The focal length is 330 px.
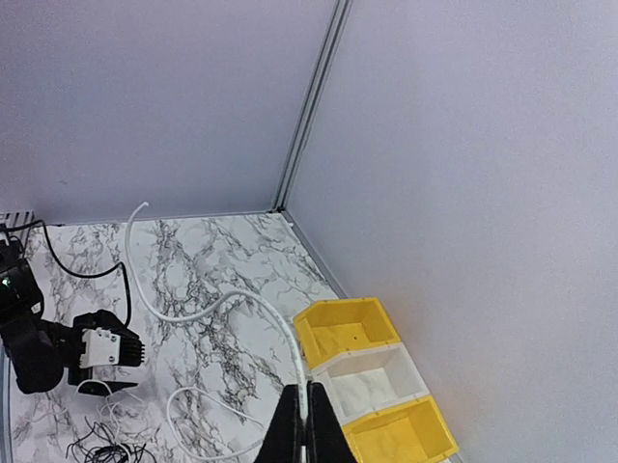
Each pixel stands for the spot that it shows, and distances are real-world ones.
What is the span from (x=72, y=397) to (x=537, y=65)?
0.875m

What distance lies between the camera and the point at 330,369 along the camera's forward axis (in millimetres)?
556

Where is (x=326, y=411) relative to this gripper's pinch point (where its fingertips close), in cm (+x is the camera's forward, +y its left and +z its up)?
(-1.9, -0.5, 0.6)

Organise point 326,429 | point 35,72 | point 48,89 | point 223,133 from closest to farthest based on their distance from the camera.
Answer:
point 326,429 < point 35,72 < point 48,89 < point 223,133

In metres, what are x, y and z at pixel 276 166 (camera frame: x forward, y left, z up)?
(0.969, 0.073, 0.185)

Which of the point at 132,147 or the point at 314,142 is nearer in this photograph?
the point at 132,147

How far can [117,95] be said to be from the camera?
2.067ft

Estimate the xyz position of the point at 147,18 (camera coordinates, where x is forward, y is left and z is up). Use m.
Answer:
(0.557, 0.326, 0.446)

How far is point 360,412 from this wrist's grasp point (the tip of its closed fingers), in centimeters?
45.1

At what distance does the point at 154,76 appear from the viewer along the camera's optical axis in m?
0.647

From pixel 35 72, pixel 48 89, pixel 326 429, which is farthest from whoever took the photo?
pixel 48 89

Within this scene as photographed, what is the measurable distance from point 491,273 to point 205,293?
544 mm

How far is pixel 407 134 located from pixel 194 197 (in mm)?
591

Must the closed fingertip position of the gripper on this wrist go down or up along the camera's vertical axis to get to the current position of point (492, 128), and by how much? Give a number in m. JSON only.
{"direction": "up", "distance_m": 0.210}

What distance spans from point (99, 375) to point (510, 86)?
804 millimetres

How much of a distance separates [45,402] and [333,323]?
57.3cm

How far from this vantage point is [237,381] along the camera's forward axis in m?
0.529

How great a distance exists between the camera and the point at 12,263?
0.274m

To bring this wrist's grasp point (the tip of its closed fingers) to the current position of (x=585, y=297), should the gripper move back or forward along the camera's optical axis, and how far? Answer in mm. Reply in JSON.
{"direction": "forward", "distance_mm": 240}

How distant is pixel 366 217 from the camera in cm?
72.3

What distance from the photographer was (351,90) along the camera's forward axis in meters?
0.733

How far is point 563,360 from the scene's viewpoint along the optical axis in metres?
0.354

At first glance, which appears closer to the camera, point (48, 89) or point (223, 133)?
point (48, 89)

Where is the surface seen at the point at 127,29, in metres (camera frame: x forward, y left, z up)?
(0.551, 0.366, 0.422)

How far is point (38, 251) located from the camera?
59.2 centimetres

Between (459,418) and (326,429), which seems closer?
(326,429)

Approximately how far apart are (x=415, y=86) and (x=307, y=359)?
553mm
